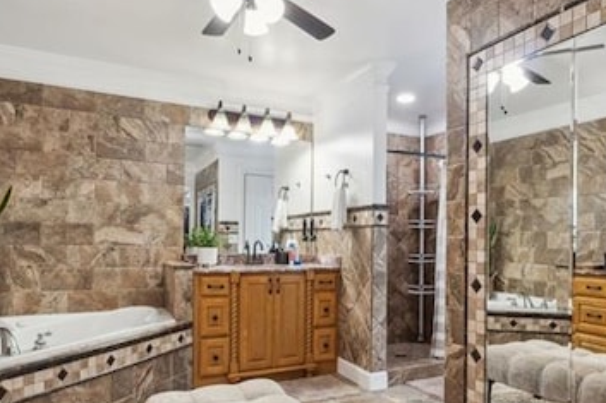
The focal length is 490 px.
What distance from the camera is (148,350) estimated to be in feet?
11.1

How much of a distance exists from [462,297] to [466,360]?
0.31 meters

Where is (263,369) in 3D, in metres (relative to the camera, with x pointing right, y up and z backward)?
(-0.32, -1.41, -4.00)

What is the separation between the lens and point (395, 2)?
305 cm

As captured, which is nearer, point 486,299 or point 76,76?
point 486,299

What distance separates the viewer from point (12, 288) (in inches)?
156

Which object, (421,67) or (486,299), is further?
(421,67)

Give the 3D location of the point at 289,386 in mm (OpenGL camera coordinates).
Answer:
(-104, -1550, -3946)

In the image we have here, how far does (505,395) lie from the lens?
207 cm

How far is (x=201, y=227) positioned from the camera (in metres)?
4.64

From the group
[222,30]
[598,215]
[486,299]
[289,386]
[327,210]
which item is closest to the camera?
[598,215]

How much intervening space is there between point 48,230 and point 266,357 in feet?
6.58

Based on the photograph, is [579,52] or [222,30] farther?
[222,30]

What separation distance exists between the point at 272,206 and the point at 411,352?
6.79 ft

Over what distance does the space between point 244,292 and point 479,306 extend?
2214mm

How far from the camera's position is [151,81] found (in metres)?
4.54

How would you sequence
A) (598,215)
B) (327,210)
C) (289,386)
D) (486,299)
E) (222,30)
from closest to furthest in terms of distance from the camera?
(598,215) → (486,299) → (222,30) → (289,386) → (327,210)

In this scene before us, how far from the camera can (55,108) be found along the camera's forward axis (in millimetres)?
4224

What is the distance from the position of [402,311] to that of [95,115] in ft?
11.9

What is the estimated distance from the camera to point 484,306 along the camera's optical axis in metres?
2.21

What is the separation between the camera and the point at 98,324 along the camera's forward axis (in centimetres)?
396

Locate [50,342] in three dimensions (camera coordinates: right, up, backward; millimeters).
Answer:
(-1853, -1066, -3753)

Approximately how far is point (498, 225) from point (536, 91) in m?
0.61
